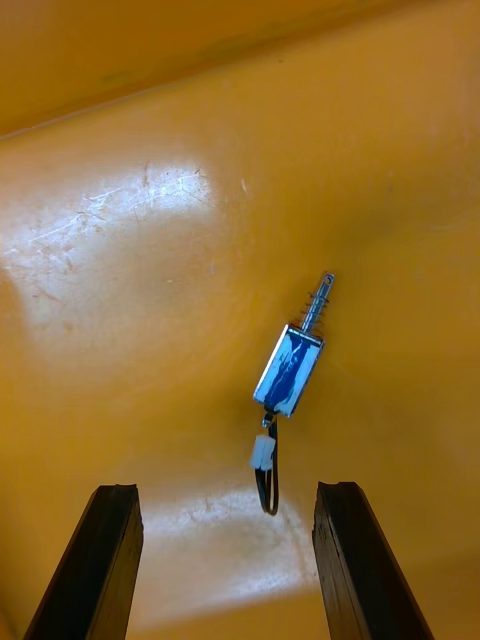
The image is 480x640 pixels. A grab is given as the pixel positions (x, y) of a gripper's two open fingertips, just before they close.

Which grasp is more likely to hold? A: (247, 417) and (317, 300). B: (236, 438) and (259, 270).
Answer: A

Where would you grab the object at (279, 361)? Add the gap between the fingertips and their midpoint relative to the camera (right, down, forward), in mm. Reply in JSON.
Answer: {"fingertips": [[239, 343], [330, 382]], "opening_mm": 38, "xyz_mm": [21, 20, 150]}

